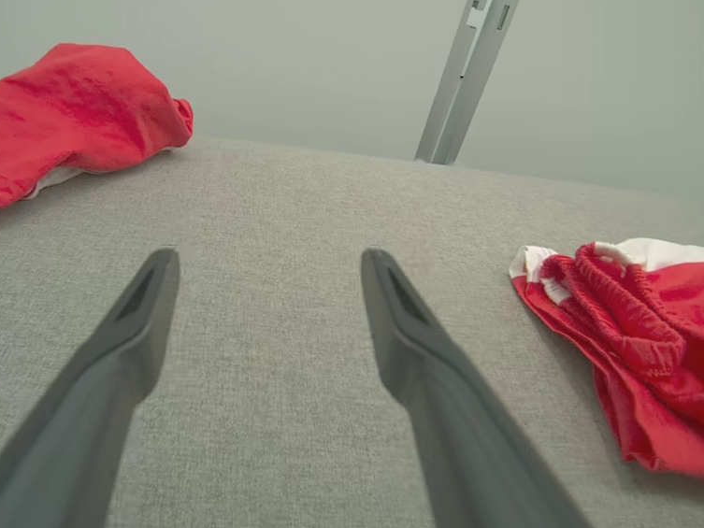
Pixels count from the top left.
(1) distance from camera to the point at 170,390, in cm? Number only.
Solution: 20.3
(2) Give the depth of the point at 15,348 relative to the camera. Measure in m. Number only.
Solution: 0.194
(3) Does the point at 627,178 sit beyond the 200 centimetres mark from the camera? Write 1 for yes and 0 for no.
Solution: 0
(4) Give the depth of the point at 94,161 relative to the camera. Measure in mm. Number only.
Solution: 294
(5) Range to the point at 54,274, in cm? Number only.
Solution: 23.3
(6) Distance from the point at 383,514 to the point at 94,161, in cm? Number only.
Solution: 27.9
